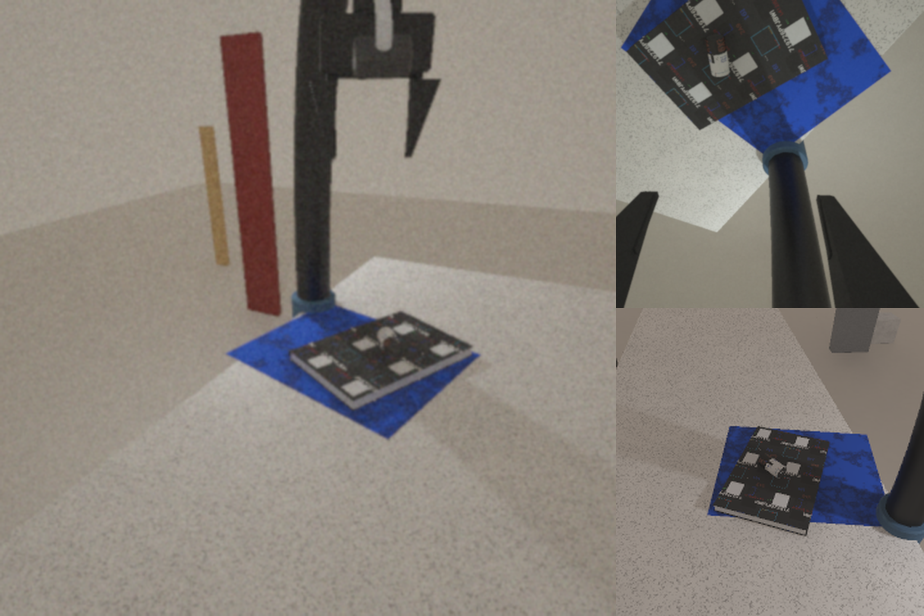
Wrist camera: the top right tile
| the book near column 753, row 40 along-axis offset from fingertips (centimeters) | 29.4 |
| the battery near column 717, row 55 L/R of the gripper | left |
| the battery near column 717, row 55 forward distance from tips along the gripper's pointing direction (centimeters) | 26.7 |
